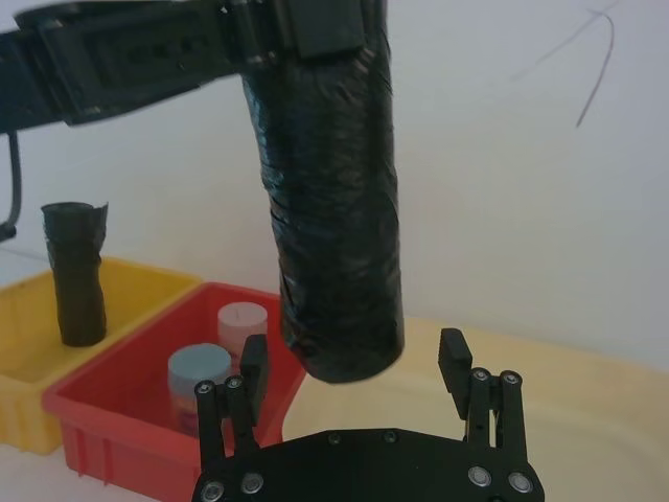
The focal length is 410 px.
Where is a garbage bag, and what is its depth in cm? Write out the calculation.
Pixel: (331, 210)
Edge pixels: (316, 65), (348, 382)
Apparent size = sqrt((348 - 316)^2 + (382 - 65)^2) = 319 px
Actual size ≈ 10.7 cm
Distance = focal length * actual size / apparent size = 410 * 10.7 / 319 = 13.8 cm
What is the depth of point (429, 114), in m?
0.434
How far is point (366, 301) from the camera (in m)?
0.139
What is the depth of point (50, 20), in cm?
10.4
